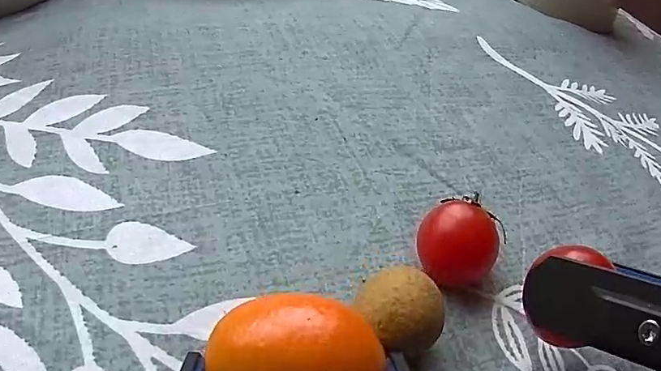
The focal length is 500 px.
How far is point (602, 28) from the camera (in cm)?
35.6
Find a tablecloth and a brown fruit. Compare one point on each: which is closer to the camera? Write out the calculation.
Tablecloth: at (297, 100), depth: about 22.0 cm
Brown fruit: at (399, 310), depth: about 12.7 cm
Depths: 12.7 < 22.0
Closer to the camera: brown fruit
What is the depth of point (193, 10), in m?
0.280
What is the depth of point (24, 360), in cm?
12.9
